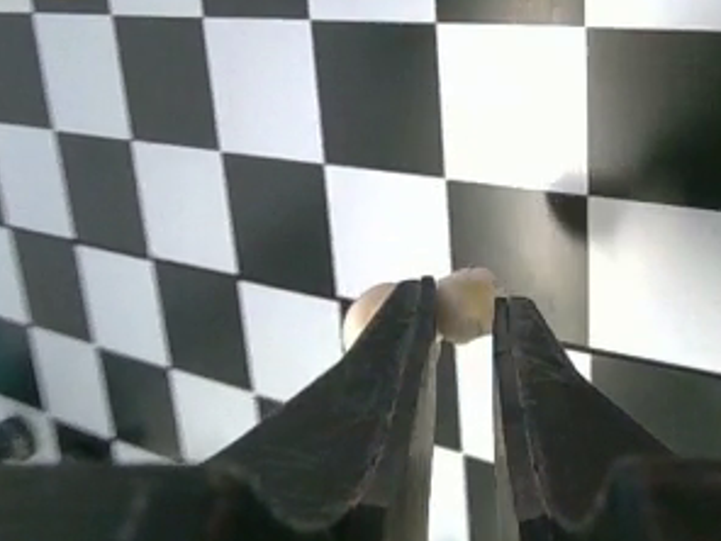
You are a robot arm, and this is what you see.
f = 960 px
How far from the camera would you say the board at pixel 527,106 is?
Around 17.6 centimeters

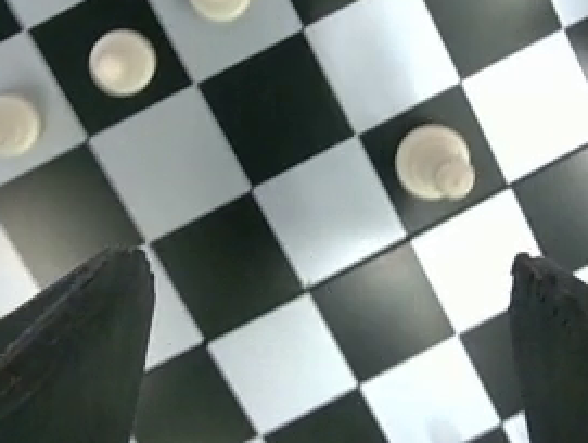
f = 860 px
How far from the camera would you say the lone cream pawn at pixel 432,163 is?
Around 22.6 centimeters

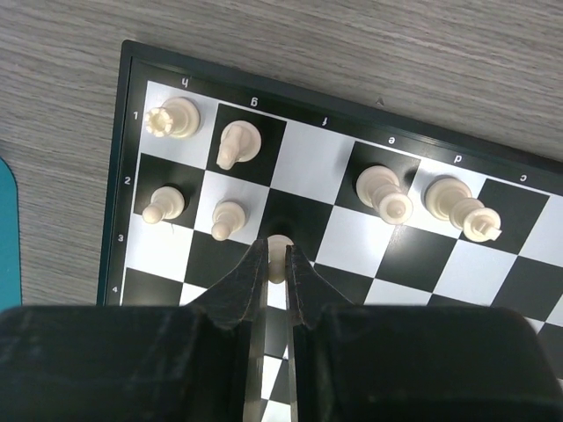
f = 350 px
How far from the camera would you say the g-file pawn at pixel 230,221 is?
Around 15.6 centimeters

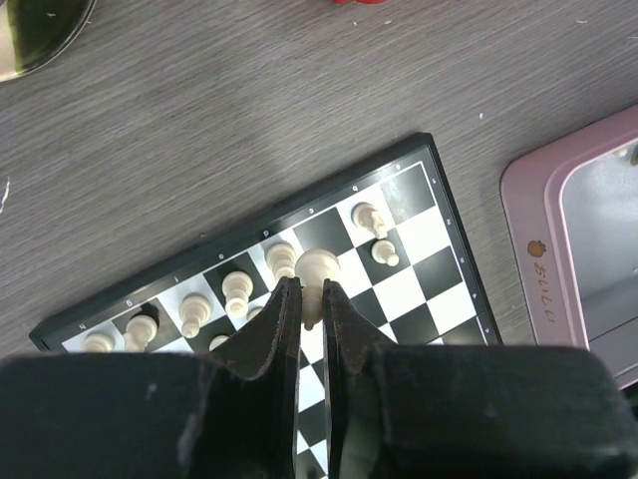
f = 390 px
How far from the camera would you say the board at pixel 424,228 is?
Around 26.8 centimeters

